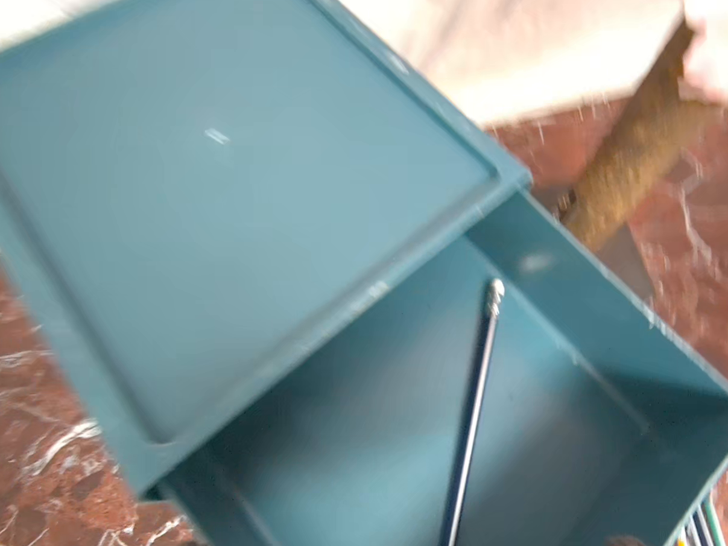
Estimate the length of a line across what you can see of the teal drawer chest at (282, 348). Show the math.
Physical size ≈ 18.7 cm
Edges: (135, 493), (495, 141)
Size in pixels = √((495 - 135)² + (493 - 141)²) = 503 px
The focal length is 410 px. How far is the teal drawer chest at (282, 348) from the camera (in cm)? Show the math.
Distance = focal length · physical size / size in pixels = 410 · 18.7 / 503 = 15.2 cm
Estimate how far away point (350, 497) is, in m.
0.197
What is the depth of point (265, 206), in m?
0.169
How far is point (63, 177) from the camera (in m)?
0.168
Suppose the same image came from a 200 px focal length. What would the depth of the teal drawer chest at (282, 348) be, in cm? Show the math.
Distance = focal length · physical size / size in pixels = 200 · 18.7 / 503 = 7.4 cm
